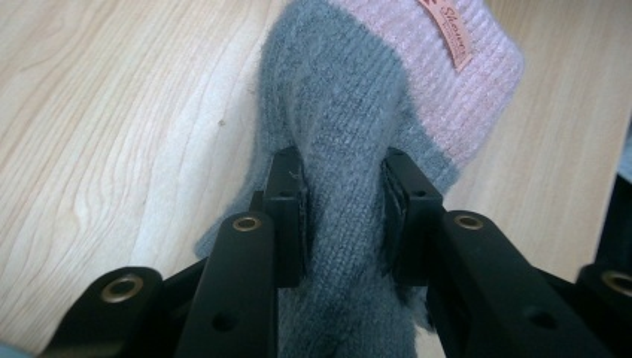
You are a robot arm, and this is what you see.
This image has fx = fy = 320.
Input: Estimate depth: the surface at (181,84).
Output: 19.4 cm
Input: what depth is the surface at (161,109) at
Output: 19.0 cm
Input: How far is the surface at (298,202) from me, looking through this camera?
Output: 8.2 cm
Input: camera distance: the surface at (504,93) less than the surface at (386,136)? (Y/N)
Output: N
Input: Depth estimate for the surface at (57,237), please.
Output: 17.3 cm
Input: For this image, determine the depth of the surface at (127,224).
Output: 17.6 cm
